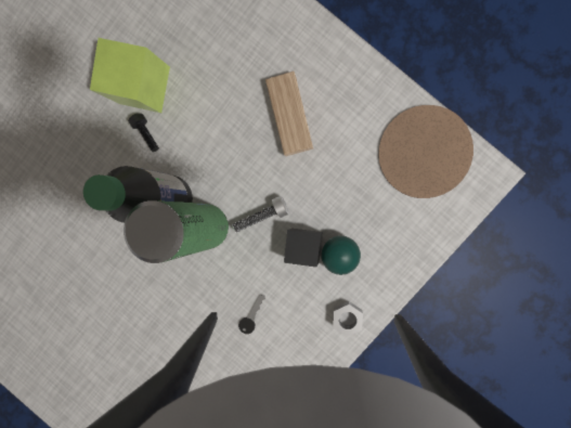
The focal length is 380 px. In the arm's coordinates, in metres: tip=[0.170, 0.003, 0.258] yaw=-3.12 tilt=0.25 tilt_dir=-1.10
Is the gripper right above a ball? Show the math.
Ball: at (340, 255)
Going straight down, the gripper lands at: (329, 253)
Offset right in the image: about 0.011 m
Offset up in the image: about -0.001 m
Image right, in the arm's axes = (cos(yaw), sin(yaw)) = (cos(-3.12), sin(-3.12)) = (-1.000, -0.022)
Image up, in the arm's axes = (-sin(yaw), cos(yaw)) = (0.022, -1.000)
Move = offset right * image right + offset up * image up = 0.011 * (-1.000, -0.022) + (-0.001) * (0.022, -1.000) = (-0.011, 0.001) m
New position = tip + move = (0.170, 0.003) + (-0.011, 0.001) = (0.159, 0.004) m
Length of the move = sqrt((-0.011)^2 + 0.001^2) = 0.011 m
Lined up (within 0.02 m)? 0.011 < 0.02, so yes
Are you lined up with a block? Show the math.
Block: at (289, 114)
Going straight down, the gripper lands at: (329, 253)
Offset right in the image: about -0.047 m
Offset up in the image: about 0.148 m
Image right, in the arm's axes = (cos(yaw), sin(yaw)) = (cos(-3.12), sin(-3.12)) = (-1.000, -0.022)
Image up, in the arm's axes = (-sin(yaw), cos(yaw)) = (0.022, -1.000)
Move = offset right * image right + offset up * image up = -0.047 * (-1.000, -0.022) + 0.148 * (0.022, -1.000) = (0.050, -0.147) m
New position = tip + move = (0.170, 0.003) + (0.050, -0.147) = (0.220, -0.144) m
Length of the move = sqrt(0.050^2 + (-0.147)^2) = 0.155 m
Lined up (within 0.02 m)? 0.155 >= 0.02, so no
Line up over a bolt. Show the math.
Bolt: at (263, 215)
Going straight down, the gripper lands at: (329, 253)
Offset right in the image: about -0.075 m
Offset up in the image: about 0.039 m
Image right, in the arm's axes = (cos(yaw), sin(yaw)) = (cos(-3.12), sin(-3.12)) = (-1.000, -0.022)
Image up, in the arm's axes = (-sin(yaw), cos(yaw)) = (0.022, -1.000)
Move = offset right * image right + offset up * image up = -0.075 * (-1.000, -0.022) + 0.039 * (0.022, -1.000) = (0.076, -0.037) m
New position = tip + move = (0.170, 0.003) + (0.076, -0.037) = (0.246, -0.034) m
Length of the move = sqrt(0.076^2 + (-0.037)^2) = 0.085 m
Lined up already (within 0.02 m)? 0.085 >= 0.02, so no
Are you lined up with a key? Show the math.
Key: at (250, 319)
Going straight down, the gripper lands at: (329, 253)
Offset right in the image: about -0.093 m
Offset up in the image: about -0.084 m
Image right, in the arm's axes = (cos(yaw), sin(yaw)) = (cos(-3.12), sin(-3.12)) = (-1.000, -0.022)
Image up, in the arm's axes = (-sin(yaw), cos(yaw)) = (0.022, -1.000)
Move = offset right * image right + offset up * image up = -0.093 * (-1.000, -0.022) + (-0.084) * (0.022, -1.000) = (0.091, 0.086) m
New position = tip + move = (0.170, 0.003) + (0.091, 0.086) = (0.261, 0.089) m
Length of the move = sqrt(0.091^2 + 0.086^2) = 0.125 m
Lined up (within 0.02 m)? 0.125 >= 0.02, so no
